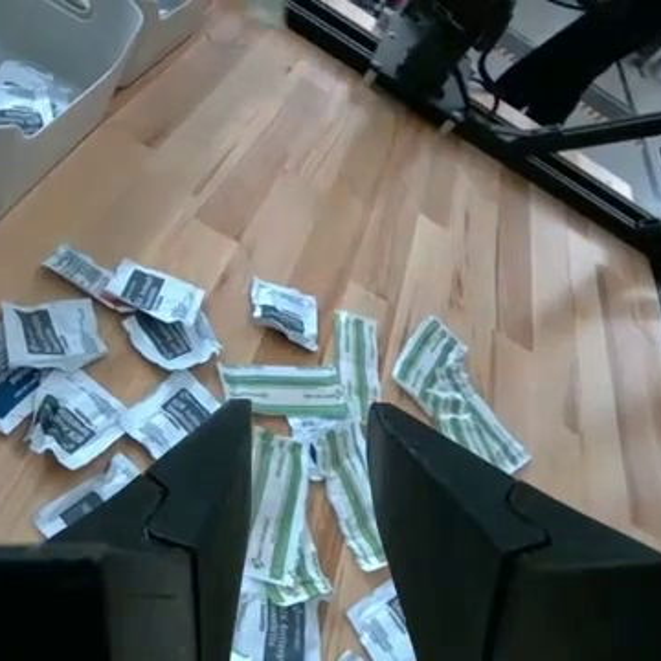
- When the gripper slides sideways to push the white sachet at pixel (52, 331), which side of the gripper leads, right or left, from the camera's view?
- Left
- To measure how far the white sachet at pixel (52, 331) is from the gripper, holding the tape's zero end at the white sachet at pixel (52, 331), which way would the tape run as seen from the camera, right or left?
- Right
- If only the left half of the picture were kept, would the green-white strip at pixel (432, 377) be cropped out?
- Yes
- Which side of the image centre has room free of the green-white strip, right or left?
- Left
